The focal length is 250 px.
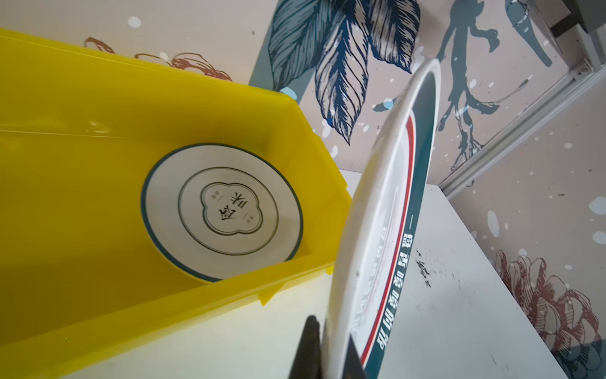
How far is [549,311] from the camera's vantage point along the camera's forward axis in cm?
53.8

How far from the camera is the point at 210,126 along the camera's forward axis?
13.70 inches

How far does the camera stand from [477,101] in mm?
514

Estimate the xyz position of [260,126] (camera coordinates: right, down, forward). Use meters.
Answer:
(-0.063, -0.089, 0.386)

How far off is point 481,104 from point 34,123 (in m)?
0.71

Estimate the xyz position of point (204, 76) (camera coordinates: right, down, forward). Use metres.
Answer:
(-0.114, -0.125, 0.305)

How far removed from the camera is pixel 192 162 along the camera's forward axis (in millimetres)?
313

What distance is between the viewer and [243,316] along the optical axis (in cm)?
26.5

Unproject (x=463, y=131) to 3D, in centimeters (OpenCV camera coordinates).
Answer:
(39.3, -13.2, 58.3)

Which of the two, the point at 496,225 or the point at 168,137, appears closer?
the point at 168,137

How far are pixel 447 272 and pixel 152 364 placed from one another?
1.602 ft

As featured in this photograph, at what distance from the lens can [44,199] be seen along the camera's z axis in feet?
0.80

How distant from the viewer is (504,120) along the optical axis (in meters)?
0.59

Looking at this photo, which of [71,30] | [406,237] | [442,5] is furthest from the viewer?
[442,5]

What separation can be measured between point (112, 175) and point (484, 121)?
0.71 metres

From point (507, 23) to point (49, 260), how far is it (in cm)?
64.8

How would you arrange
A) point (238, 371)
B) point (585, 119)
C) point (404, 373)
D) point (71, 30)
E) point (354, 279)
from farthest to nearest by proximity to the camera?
point (585, 119) > point (404, 373) > point (71, 30) > point (238, 371) > point (354, 279)

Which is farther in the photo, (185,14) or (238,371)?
(185,14)

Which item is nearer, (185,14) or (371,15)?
(185,14)

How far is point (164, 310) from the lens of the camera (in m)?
0.15

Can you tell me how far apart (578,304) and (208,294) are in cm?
74.7

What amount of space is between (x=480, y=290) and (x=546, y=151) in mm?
357

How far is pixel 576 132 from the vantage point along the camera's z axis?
512 millimetres
